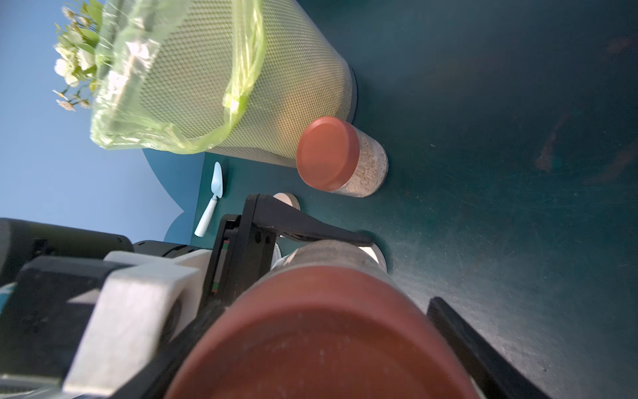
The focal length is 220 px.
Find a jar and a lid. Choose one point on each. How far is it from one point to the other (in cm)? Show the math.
Jar: pixel (342, 158), depth ≈ 24.1 cm
Lid: pixel (329, 142), depth ≈ 25.5 cm
Offset across the image ≈ 2.4 cm
Depth offset = 25.5 - 24.1 = 1.4 cm
Distance = √(offset across the image² + depth offset²) = √(2.4² + 1.4²) = 2.8 cm
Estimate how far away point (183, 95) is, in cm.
19.4
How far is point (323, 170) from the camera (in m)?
0.255
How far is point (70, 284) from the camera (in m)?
0.069
